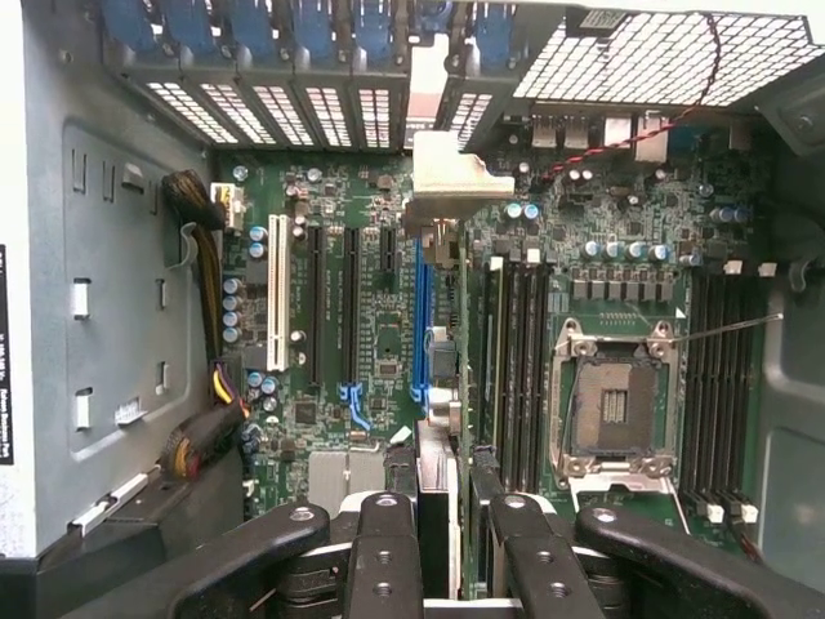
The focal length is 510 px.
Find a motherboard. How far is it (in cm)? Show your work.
Location: (614, 257)
Edge pixels: (223, 351), (760, 338)
Size in the image = sqrt((760 - 223)^2 + (351 - 338)^2) = 537 px
Real size: about 32.0 cm
Distance = focal length * real size / size in the image = 510 * 32.0 / 537 = 30.4 cm
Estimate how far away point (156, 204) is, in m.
0.225
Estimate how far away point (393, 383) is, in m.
0.296
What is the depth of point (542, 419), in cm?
29.8
